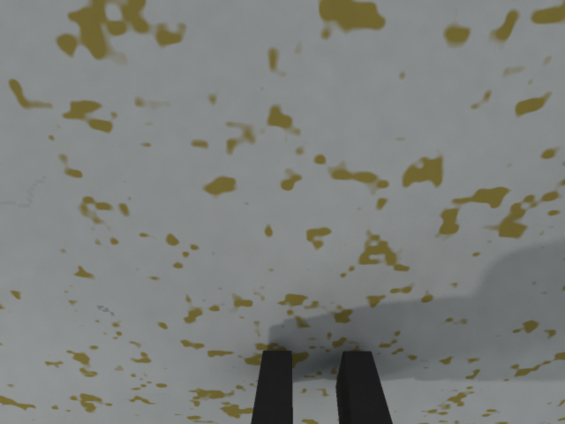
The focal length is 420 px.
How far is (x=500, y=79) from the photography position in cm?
6.3

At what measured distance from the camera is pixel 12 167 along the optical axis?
72mm

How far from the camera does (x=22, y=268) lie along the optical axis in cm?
8.9

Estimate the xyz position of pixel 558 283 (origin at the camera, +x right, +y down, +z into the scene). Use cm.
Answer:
(6.1, 1.6, 9.3)

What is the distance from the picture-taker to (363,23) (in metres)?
0.06

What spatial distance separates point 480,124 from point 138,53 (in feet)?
0.18

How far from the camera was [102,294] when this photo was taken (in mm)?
94

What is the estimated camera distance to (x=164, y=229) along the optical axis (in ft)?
0.27

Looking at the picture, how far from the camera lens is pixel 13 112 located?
0.216ft

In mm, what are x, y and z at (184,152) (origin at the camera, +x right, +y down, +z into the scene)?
(-17, -10, 71)

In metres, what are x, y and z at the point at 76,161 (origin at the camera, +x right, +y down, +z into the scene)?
(-0.035, -0.009, 0.072)

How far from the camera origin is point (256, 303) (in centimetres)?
9.7

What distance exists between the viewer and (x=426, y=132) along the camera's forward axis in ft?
0.22
